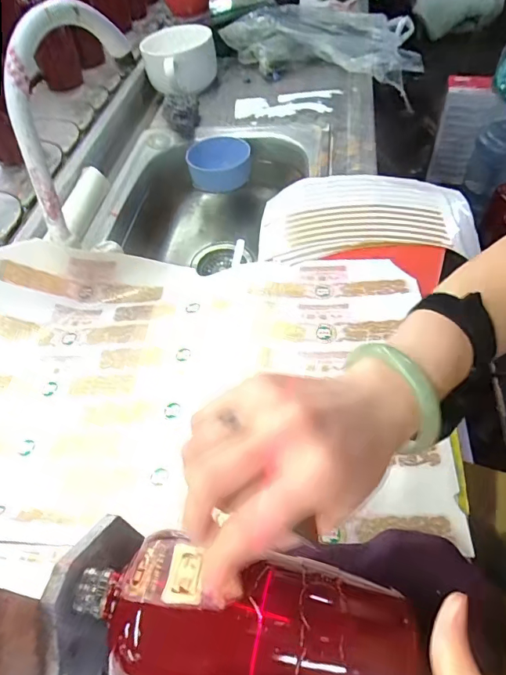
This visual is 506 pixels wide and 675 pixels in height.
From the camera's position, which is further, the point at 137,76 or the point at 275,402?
the point at 137,76

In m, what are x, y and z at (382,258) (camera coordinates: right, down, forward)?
(0.160, -0.097, 0.552)

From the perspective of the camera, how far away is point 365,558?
0.997 ft

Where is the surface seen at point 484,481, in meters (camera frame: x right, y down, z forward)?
(0.257, 0.160, 0.495)

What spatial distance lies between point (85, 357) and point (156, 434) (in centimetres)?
13.6

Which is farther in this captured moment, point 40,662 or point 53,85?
point 53,85

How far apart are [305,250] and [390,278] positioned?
0.371 ft

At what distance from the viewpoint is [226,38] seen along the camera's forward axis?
94.8 cm

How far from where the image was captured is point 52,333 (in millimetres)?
530

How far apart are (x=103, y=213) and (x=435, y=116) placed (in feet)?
4.910

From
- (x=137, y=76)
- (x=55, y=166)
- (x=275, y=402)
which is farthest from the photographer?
(x=137, y=76)

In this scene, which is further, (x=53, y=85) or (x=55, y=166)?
(x=53, y=85)

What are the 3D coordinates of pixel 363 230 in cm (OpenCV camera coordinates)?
(14.4, -14.0, 58.5)

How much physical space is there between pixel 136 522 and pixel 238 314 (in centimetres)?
23.6

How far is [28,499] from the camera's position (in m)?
0.403

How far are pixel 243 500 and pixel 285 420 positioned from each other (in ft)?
0.130

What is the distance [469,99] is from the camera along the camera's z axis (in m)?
1.634

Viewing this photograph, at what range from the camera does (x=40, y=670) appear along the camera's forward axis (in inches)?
9.53

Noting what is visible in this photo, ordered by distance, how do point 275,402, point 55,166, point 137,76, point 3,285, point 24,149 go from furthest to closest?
point 137,76
point 55,166
point 3,285
point 24,149
point 275,402

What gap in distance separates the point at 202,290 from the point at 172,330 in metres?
0.070

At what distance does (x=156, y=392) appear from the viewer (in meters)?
0.464

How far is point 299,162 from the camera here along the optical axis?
798mm

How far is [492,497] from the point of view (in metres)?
0.481
